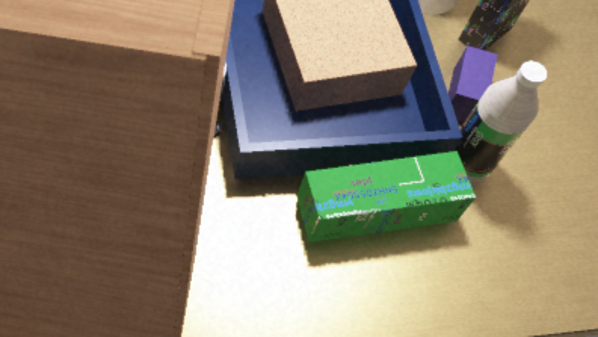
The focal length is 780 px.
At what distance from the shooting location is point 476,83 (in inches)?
46.36

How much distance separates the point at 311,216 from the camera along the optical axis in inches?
40.97

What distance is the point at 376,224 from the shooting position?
1067 mm

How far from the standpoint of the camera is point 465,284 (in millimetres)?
1080

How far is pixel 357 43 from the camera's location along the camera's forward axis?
3.768ft

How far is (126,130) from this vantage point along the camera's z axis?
1.571 ft

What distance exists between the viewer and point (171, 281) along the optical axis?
69.0 centimetres

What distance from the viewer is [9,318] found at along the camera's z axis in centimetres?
84.4
